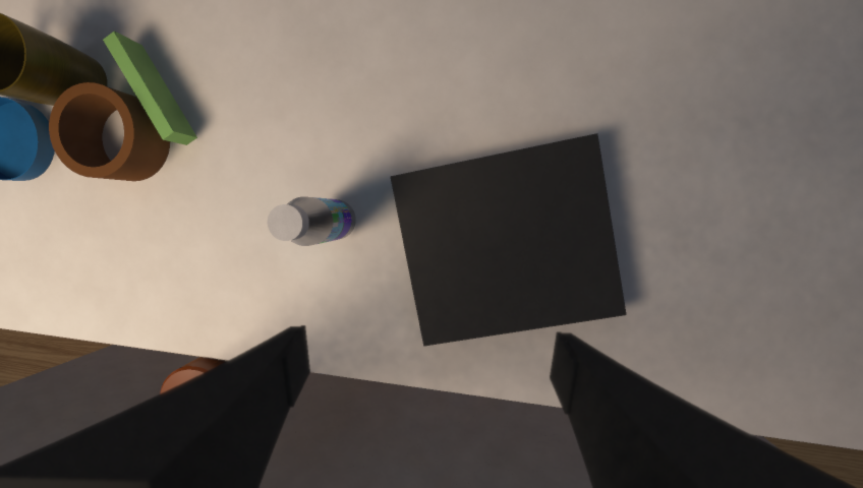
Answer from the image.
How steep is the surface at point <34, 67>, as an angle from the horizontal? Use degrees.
89 degrees
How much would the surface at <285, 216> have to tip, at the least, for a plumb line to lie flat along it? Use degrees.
90 degrees
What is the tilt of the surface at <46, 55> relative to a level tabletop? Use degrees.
88 degrees
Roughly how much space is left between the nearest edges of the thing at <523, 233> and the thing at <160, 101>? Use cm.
23.6 centimeters
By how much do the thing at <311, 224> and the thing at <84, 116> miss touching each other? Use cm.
19.2 centimeters
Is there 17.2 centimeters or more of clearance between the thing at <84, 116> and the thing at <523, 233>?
Yep
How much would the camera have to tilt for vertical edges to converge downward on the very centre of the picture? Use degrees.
7 degrees
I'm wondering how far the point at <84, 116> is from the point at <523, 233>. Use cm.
50.1 centimeters
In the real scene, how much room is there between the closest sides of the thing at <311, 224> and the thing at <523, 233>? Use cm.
5.3 centimeters
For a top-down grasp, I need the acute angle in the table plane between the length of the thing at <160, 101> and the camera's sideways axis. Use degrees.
60 degrees
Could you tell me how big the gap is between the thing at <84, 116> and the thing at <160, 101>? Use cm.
0.7 centimeters
